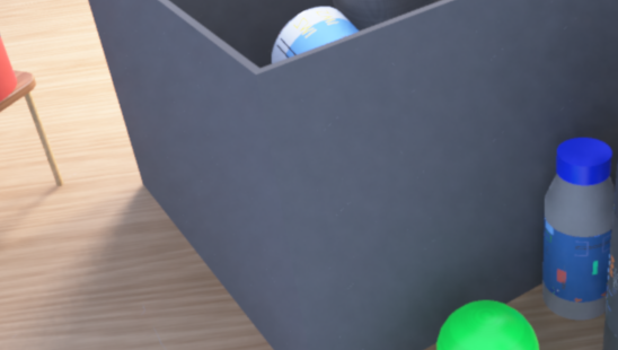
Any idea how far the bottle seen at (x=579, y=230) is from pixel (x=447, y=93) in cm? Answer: My estimate is 12.3cm.
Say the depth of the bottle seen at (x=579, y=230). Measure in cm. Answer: It's about 48.4cm away.
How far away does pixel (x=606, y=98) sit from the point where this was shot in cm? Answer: It's about 50.3cm away.
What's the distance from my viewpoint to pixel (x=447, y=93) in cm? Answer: Somewhere near 43.5cm.
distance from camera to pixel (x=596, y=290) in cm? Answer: 51.0cm from the camera.
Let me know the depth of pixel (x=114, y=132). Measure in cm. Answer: Somewhere near 80.1cm.
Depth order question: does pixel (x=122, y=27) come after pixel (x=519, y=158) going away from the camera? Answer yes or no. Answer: Yes
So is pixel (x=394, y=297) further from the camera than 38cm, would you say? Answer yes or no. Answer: Yes
